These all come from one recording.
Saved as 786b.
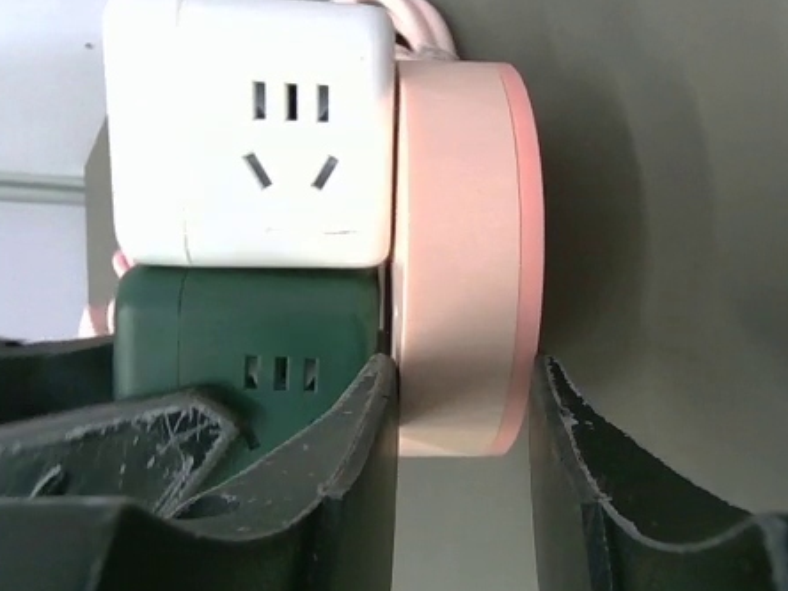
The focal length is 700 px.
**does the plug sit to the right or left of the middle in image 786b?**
left

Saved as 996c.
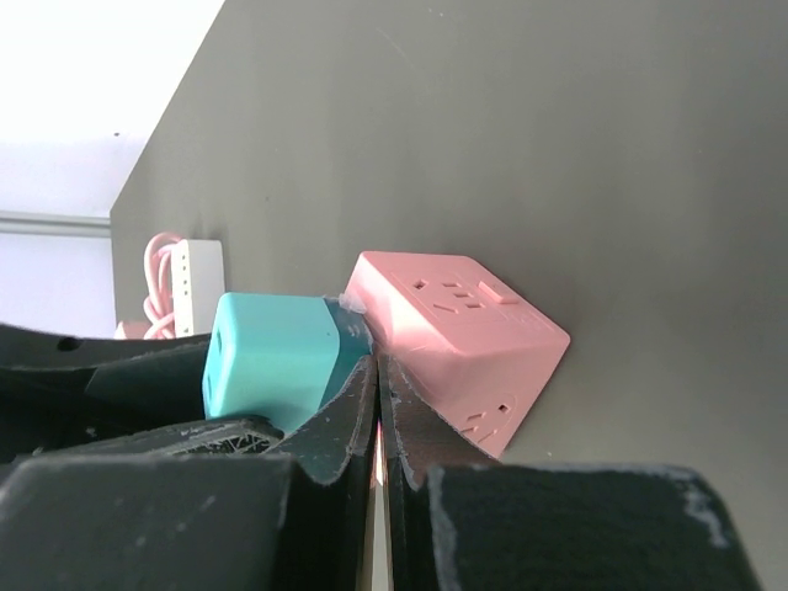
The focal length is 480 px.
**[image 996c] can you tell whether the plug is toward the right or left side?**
left

